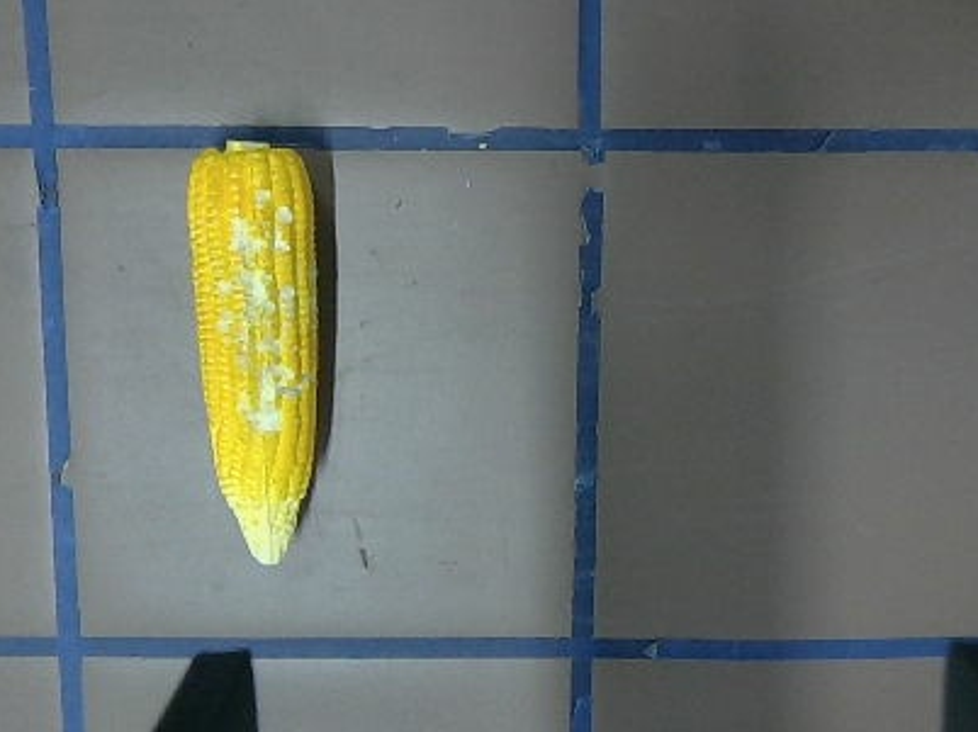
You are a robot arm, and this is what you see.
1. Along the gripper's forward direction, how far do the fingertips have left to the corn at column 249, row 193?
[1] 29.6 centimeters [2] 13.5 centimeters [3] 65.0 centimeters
[1]
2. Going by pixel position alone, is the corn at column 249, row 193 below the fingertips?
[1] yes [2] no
[2]
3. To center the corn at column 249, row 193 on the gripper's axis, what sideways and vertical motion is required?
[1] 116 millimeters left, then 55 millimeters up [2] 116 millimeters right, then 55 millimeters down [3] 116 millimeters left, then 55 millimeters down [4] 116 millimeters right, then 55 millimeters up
[1]
